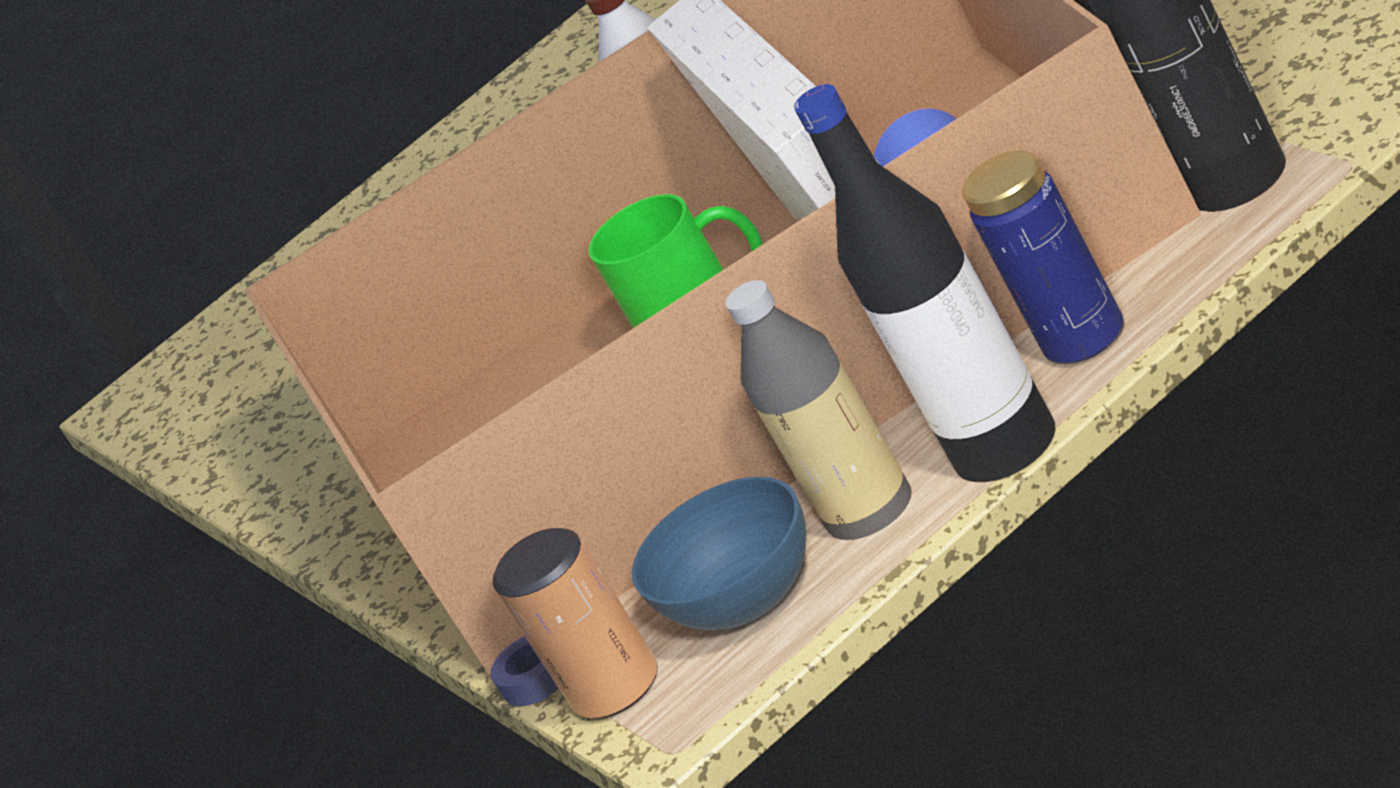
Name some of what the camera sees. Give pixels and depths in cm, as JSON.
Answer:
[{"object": "jar", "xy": [1042, 257], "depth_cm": 268.6}, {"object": "bowl", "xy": [723, 554], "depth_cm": 273.4}]

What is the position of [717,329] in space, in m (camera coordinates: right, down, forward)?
(0.012, -0.044, 2.724)

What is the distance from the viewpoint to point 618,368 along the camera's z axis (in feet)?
8.894

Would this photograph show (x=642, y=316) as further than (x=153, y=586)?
No

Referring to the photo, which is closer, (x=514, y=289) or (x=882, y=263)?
(x=882, y=263)

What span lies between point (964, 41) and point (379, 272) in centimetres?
50.2

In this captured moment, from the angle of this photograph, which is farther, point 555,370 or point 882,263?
point 555,370

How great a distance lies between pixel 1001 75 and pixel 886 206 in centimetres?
55.6

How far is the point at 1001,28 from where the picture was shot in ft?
9.983

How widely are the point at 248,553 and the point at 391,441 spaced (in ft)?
0.467

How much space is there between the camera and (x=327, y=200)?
5.387 m

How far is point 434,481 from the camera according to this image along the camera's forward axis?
269.8 centimetres

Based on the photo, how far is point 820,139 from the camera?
255.7 cm

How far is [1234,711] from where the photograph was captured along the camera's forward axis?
3641 mm

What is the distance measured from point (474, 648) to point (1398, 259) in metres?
1.624

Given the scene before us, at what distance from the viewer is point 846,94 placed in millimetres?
3134

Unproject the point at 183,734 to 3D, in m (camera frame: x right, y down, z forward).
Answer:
(-0.583, 0.384, 4.472)

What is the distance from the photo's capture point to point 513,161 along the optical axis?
306.3 cm
